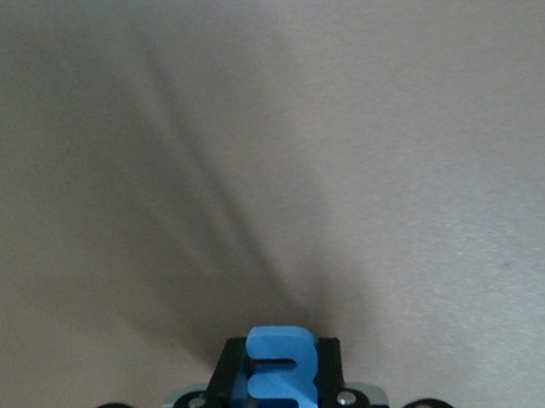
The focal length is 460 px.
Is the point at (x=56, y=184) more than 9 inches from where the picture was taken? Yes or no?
no

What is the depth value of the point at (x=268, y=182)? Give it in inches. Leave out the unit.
6.3

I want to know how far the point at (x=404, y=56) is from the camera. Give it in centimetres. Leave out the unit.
15.3

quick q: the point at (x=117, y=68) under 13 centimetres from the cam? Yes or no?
no

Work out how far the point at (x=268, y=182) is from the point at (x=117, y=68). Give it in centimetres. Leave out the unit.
6.6

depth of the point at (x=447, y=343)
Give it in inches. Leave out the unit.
6.3

